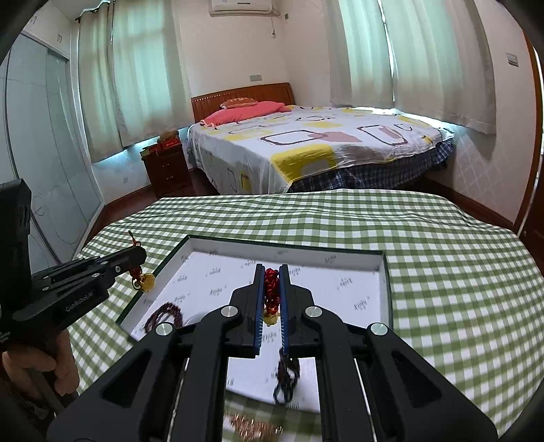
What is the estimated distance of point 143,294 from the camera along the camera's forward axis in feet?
0.861

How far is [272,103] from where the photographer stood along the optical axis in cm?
211.0

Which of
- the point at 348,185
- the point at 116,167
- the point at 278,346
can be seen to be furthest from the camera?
the point at 116,167

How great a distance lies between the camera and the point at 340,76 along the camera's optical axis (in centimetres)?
164.5

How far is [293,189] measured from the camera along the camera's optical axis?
23.84 inches

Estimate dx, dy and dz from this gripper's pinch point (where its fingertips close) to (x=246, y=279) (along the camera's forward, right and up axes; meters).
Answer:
(0.174, -0.040, -0.053)

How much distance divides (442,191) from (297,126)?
1.277 meters

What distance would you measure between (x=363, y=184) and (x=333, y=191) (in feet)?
1.030

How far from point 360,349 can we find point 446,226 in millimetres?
412

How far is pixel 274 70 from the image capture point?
237.2 cm

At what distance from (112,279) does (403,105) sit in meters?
1.895

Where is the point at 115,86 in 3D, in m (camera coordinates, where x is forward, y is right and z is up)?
(1.469, -1.737, 1.474)

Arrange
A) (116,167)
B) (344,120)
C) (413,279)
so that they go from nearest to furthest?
(413,279) → (344,120) → (116,167)

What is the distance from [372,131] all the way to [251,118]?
1.359 meters

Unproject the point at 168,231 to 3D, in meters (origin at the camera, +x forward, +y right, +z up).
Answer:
(0.457, -0.247, -0.029)

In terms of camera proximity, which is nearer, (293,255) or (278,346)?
(278,346)

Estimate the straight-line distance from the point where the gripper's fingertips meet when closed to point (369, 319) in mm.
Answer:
168

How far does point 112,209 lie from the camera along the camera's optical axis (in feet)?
6.567

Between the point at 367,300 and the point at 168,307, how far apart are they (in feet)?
0.919

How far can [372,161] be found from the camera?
2.399 ft

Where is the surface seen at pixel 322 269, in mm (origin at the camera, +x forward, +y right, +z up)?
(297, 74, -73)

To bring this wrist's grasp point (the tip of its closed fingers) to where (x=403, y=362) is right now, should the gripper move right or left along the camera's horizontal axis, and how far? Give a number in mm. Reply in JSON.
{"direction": "right", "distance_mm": 42}

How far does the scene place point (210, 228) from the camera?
442 millimetres

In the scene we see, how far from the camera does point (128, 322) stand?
22.3 centimetres

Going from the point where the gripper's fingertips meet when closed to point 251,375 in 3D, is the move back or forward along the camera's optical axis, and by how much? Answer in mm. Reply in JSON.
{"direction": "forward", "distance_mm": 50}

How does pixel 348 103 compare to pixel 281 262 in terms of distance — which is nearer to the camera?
pixel 281 262

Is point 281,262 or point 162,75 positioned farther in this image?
point 162,75
